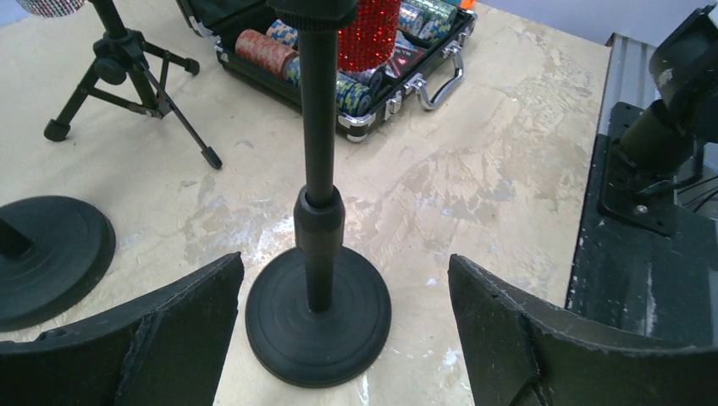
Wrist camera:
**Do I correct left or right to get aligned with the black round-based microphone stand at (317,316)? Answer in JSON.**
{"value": "left"}

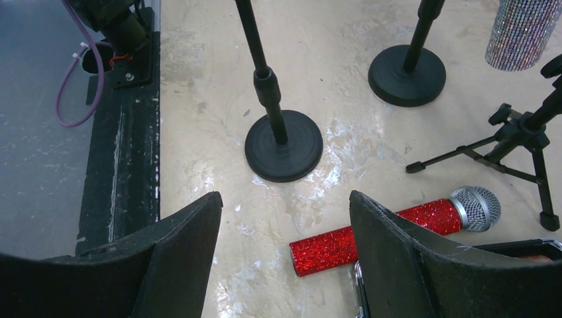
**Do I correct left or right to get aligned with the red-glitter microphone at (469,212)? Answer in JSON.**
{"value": "right"}

